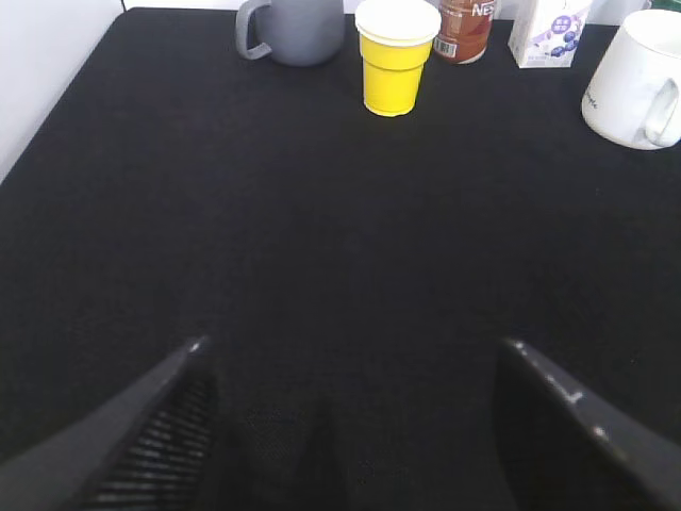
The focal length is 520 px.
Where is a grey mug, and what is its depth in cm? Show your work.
Location: (292, 30)
Edge pixels: (235, 33), (344, 33)
Size in pixels = 344 - 235 = 109 px
Actual size ≈ 11.1 cm
Depth = focal length × actual size / size in pixels = 520 × 11.1 / 109 = 53.0 cm
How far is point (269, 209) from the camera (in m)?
0.39
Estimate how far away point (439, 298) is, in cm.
34.0
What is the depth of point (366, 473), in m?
0.27
